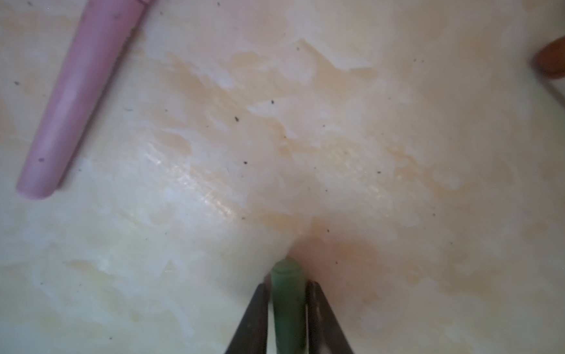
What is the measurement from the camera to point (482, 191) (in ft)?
0.271

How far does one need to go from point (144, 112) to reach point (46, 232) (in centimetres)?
6.9

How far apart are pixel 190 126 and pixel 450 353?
151 millimetres

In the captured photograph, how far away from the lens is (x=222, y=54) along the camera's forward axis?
0.075m

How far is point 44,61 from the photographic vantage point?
7.9cm

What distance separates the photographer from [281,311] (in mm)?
87

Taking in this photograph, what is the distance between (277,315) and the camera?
0.089 meters

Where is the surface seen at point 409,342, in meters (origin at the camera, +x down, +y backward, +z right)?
(0.072, -0.103, 0.060)

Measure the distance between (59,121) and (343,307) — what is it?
12.9cm

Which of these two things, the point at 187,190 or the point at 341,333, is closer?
the point at 341,333

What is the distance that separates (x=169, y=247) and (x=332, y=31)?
102 mm

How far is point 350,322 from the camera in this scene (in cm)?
10.1

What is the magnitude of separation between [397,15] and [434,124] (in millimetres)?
37

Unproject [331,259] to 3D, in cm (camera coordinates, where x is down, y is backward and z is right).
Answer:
(3.3, -9.3, 2.1)

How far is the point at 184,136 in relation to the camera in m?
0.083

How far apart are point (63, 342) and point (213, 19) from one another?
0.157 metres

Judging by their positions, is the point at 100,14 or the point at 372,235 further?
the point at 372,235

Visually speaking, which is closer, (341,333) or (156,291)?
(341,333)

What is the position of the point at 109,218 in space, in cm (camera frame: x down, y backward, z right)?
(1.6, -9.4, -7.3)

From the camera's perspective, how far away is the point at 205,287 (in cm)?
10.0

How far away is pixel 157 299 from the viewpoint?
10.3 centimetres
